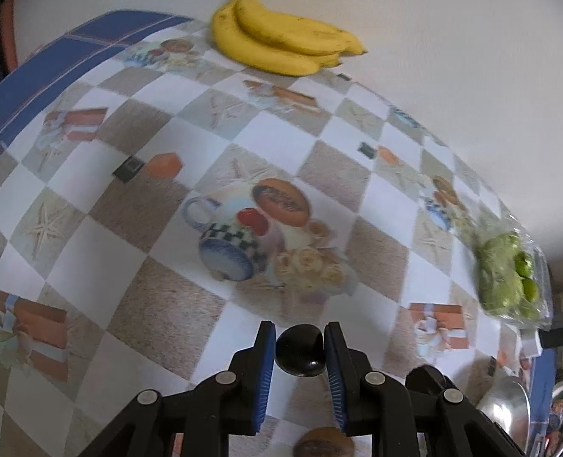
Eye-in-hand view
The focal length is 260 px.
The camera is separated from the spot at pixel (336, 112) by 30.1 cm.
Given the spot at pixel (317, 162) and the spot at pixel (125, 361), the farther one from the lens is the spot at pixel (317, 162).
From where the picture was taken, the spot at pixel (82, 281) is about 14.4 cm away.
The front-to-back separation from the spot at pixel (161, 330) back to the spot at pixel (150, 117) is 6.9 cm.
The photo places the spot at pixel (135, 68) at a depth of 24.8 cm.
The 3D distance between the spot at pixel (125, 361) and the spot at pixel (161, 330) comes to 3.5 cm.
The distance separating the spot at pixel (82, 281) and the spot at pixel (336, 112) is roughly 31.9 cm.
